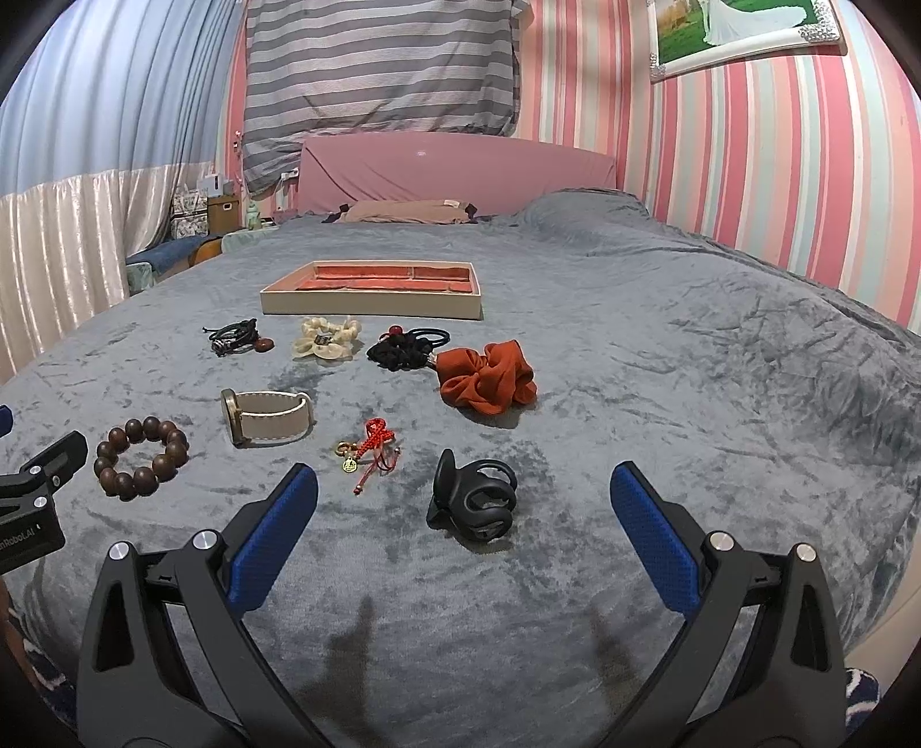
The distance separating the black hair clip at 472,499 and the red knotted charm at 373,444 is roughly 0.08 meters.
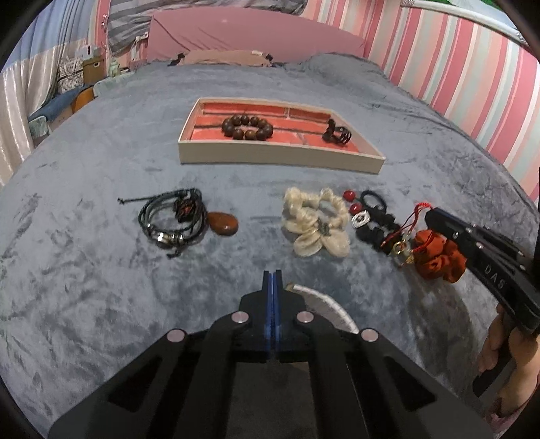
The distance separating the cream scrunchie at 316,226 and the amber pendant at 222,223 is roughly 0.09 meters.
